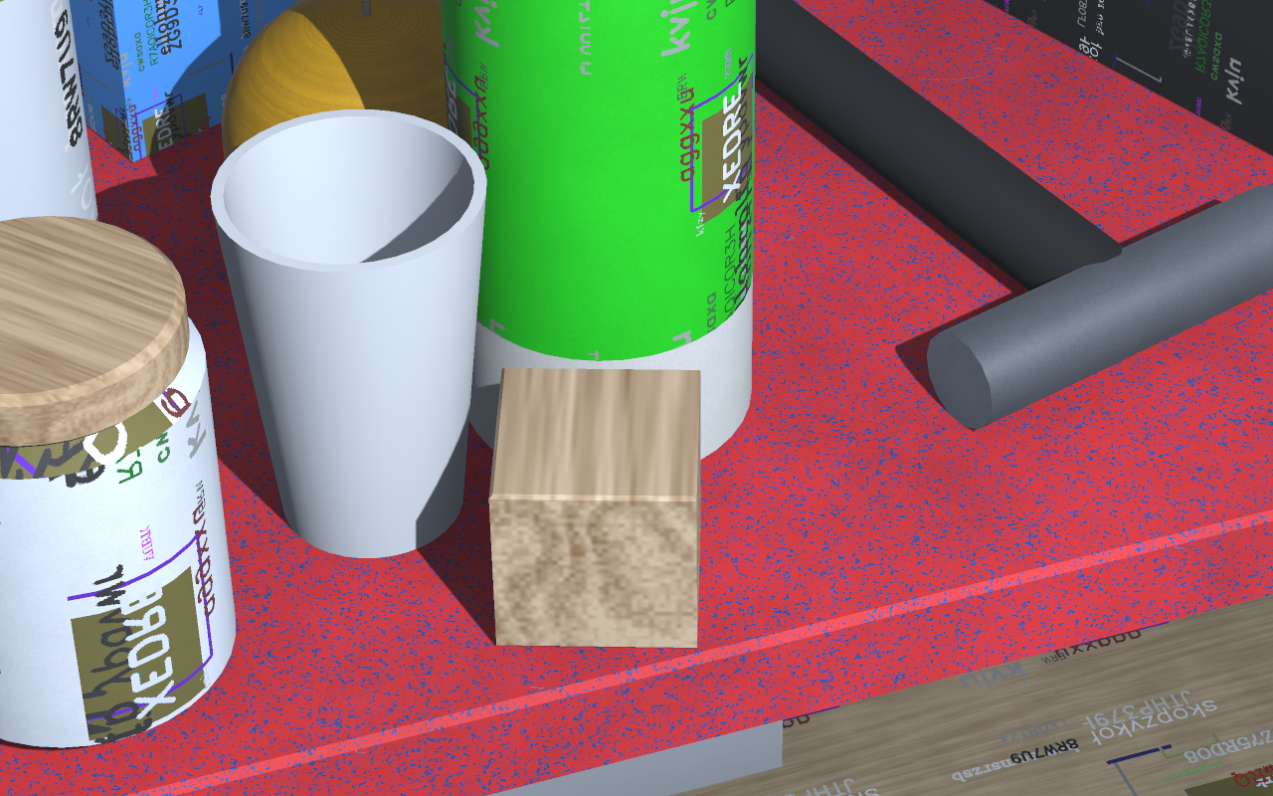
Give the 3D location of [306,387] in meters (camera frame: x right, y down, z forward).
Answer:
(-0.078, -0.002, 0.854)

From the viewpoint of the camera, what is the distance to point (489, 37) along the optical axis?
0.84 m

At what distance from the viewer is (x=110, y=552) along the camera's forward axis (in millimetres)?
802

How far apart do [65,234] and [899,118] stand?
0.894 ft

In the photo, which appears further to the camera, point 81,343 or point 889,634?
point 889,634

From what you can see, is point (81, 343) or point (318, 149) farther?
point (318, 149)

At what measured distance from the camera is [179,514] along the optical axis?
2.663 feet

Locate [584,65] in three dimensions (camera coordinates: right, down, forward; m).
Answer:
(-0.012, -0.077, 0.833)

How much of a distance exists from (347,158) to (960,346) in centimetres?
16.5

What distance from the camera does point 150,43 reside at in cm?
100.6

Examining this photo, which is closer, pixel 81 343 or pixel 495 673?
pixel 81 343

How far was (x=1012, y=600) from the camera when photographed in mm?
889

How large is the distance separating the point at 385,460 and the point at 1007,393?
0.536ft

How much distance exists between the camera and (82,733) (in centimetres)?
83.3

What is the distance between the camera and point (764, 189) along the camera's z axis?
1011mm

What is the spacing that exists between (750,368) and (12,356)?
0.730ft

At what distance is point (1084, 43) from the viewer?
41.66 inches

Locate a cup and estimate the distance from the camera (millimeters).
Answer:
[361,329], 838 millimeters
